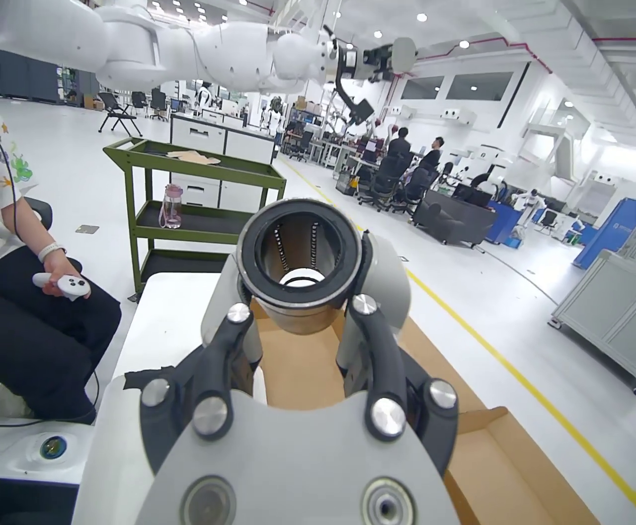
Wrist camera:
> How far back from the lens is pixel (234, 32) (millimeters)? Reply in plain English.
The distance between the lens and pixel (234, 32) is 415 mm.
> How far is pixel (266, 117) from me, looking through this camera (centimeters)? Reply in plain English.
In this image, the depth of pixel (266, 117) is roughly 511 cm.
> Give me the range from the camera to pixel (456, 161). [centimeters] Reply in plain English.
The estimated depth of pixel (456, 161) from the camera is 364 cm.
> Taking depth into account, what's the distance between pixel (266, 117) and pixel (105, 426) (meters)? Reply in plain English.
The direct distance between pixel (266, 117) and pixel (105, 426) works out to 5.83 m.
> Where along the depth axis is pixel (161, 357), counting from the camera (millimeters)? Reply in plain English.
Pixel (161, 357) lies at roughly 430 mm from the camera.
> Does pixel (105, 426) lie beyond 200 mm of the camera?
Yes.
